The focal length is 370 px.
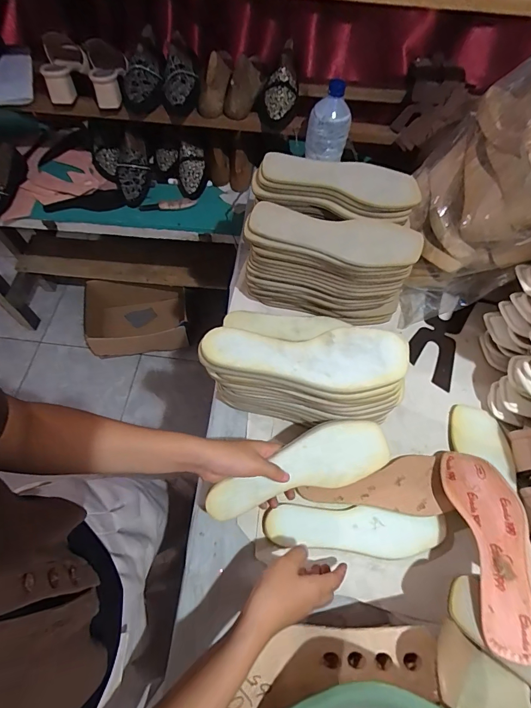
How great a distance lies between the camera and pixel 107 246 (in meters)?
1.381

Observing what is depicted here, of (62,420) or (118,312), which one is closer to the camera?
(62,420)

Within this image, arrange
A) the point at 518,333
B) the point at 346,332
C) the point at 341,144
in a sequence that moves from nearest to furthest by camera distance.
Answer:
the point at 346,332 < the point at 518,333 < the point at 341,144

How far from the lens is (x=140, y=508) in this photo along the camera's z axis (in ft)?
1.902

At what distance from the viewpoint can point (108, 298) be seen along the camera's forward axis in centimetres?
142.8

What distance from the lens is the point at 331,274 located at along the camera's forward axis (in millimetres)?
551

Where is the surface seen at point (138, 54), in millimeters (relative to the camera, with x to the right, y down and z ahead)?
(-269, -634, 787)

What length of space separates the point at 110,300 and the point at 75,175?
0.534 m

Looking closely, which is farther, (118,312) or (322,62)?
(118,312)

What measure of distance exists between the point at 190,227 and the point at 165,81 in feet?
0.992

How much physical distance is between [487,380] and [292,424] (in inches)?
13.34

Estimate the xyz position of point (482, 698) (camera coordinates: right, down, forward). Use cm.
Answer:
(21.0, 33.4, 35.8)

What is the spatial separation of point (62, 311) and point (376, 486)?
1.392 meters

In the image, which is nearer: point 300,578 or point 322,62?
point 300,578

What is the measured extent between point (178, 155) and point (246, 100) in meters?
0.251

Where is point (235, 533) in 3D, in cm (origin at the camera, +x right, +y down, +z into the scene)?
(-4.1, 24.0, 49.2)

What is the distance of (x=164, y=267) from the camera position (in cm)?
133.6

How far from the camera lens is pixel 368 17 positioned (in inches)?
32.66

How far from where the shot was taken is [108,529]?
1.563 feet

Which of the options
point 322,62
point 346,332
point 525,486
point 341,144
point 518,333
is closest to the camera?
point 346,332

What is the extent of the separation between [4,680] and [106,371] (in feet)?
4.095

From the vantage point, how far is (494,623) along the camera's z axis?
1.235 feet

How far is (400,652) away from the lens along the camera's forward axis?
383 millimetres
